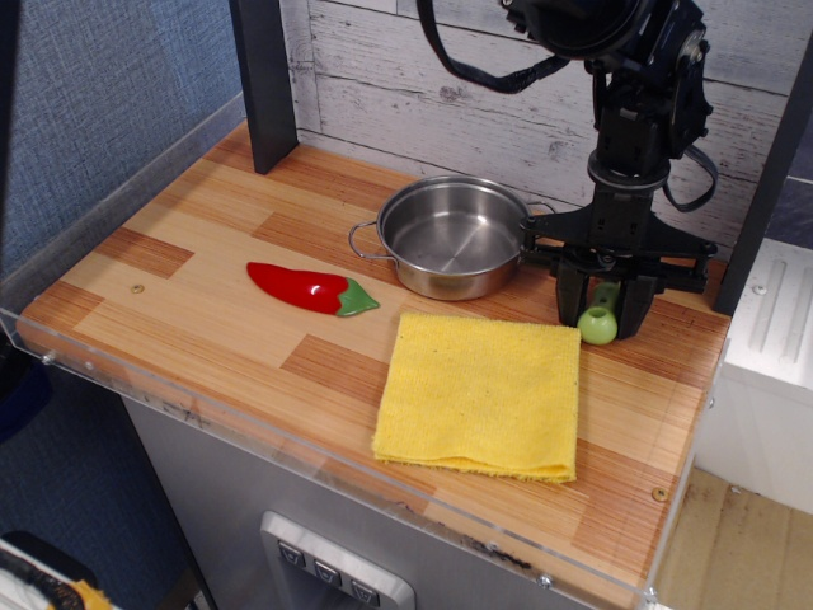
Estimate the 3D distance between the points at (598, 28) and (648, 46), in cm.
5.0
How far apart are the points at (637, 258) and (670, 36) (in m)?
0.144
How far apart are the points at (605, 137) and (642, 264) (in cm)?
8.5
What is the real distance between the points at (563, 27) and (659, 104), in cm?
10.3
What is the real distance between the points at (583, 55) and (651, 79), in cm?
5.3
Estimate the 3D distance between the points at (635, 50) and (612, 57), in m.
0.018
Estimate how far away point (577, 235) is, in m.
0.421
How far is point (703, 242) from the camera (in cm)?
41.2
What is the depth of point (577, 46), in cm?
28.6
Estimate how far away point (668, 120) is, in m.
0.364
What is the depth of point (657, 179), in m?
0.378
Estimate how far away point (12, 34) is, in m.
0.134
